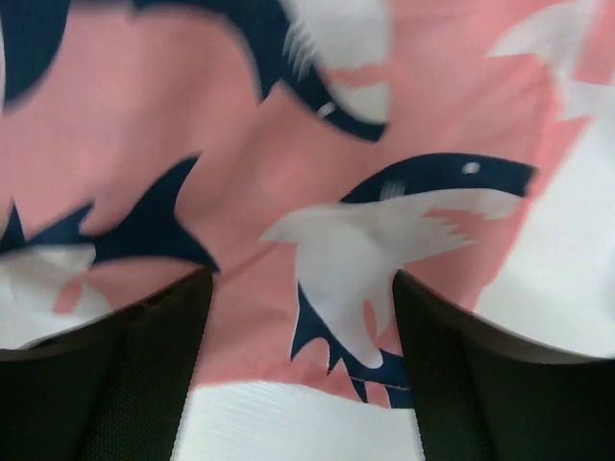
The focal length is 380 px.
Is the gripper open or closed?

Open

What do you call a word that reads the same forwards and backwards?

A word that reads the same in both directions is called a palindrome.

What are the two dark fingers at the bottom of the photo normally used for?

Gripping and picking up objects

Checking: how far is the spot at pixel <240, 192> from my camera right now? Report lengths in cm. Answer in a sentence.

The depth is 14.8 cm.

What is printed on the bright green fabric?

The fabric is actually pink, with navy and white shapes printed on it.

